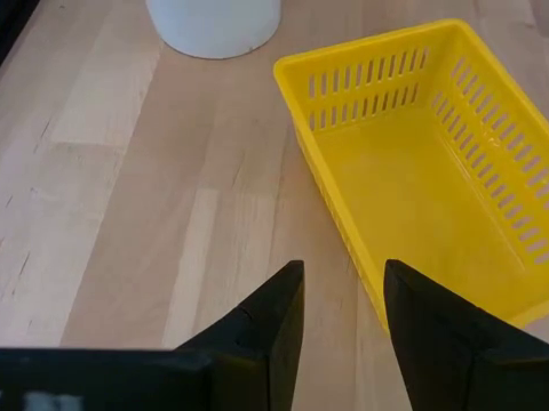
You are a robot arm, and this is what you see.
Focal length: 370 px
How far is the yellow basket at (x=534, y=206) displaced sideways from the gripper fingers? Right 10.6 cm.
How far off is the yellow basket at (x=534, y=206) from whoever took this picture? 18.9 cm.
